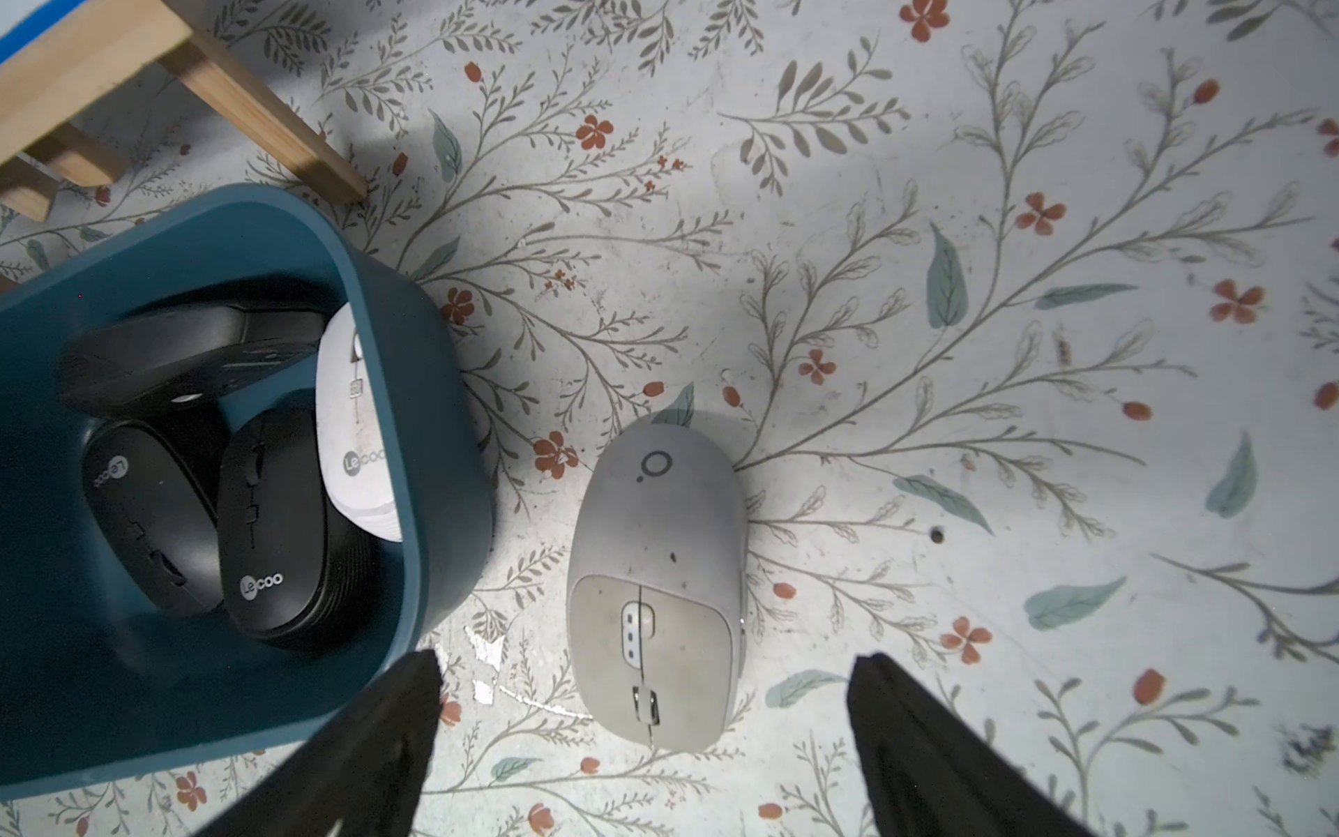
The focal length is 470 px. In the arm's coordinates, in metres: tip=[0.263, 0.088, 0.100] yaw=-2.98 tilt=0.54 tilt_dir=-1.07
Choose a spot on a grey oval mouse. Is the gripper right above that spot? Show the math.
Grey oval mouse: pixel (660, 579)
Going straight down, the gripper lands at: (688, 592)
Gap right in the picture ~ -0.009 m
Gap up in the picture ~ 0.003 m
Picture right, in the arm's axes = (cos(yaw), sin(yaw)) = (cos(-2.98), sin(-2.98)) = (-0.987, -0.161)
Picture up, in the arm's axes = (-sin(yaw), cos(yaw)) = (0.161, -0.987)
Move = gap right * picture right + gap up * picture up = -0.009 * (-0.987, -0.161) + 0.003 * (0.161, -0.987) = (0.009, -0.002) m
Target = tip + move = (0.263, 0.088) + (0.009, -0.002) = (0.272, 0.086) m
Length of the move = sqrt(0.009**2 + (-0.002)**2) = 0.009 m
Lined up (within 0.02 m)? 0.009 < 0.02, so yes
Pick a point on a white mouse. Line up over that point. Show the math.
White mouse: pixel (355, 434)
Going straight down, the gripper lands at: (688, 592)
Gap right in the picture ~ -0.127 m
Gap up in the picture ~ 0.045 m
Picture right, in the arm's axes = (cos(yaw), sin(yaw)) = (cos(-2.98), sin(-2.98)) = (-0.987, -0.161)
Picture up, in the arm's axes = (-sin(yaw), cos(yaw)) = (0.161, -0.987)
Move = gap right * picture right + gap up * picture up = -0.127 * (-0.987, -0.161) + 0.045 * (0.161, -0.987) = (0.133, -0.024) m
Target = tip + move = (0.263, 0.088) + (0.133, -0.024) = (0.396, 0.064) m
Length of the move = sqrt(0.133**2 + (-0.024)**2) = 0.135 m
Lined up before moving (within 0.02 m)? 0.135 >= 0.02, so no
